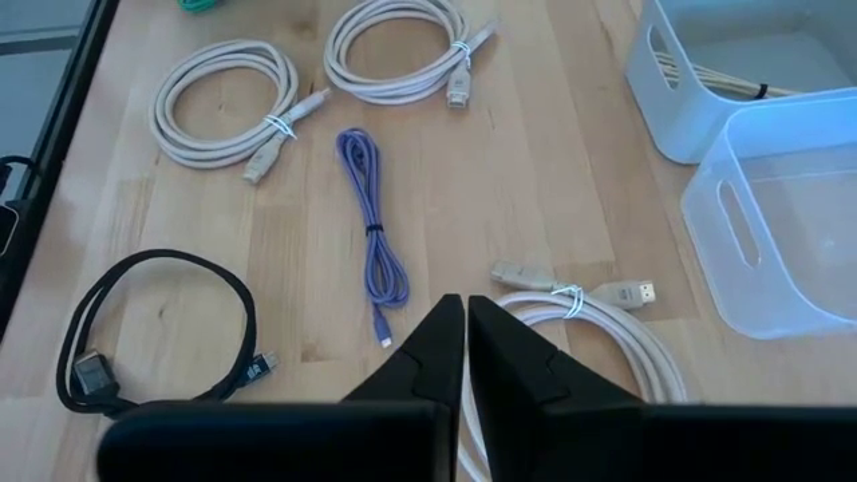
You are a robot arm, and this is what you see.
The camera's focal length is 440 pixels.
To line the gripper up with the white bin @ x=745, y=202, it needs to move 18.2 centimetres right.
